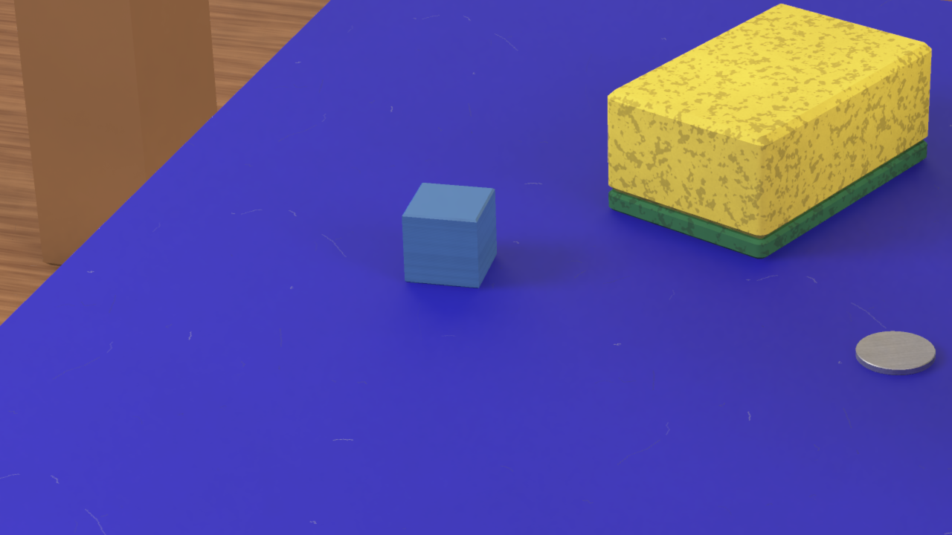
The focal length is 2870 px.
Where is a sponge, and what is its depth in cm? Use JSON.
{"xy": [768, 128], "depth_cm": 80.2}
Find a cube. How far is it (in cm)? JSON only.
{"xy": [449, 235], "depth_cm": 79.8}
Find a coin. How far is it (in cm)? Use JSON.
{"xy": [895, 353], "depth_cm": 76.0}
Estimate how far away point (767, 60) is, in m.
0.84
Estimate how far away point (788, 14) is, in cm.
87.6
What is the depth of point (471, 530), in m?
0.69
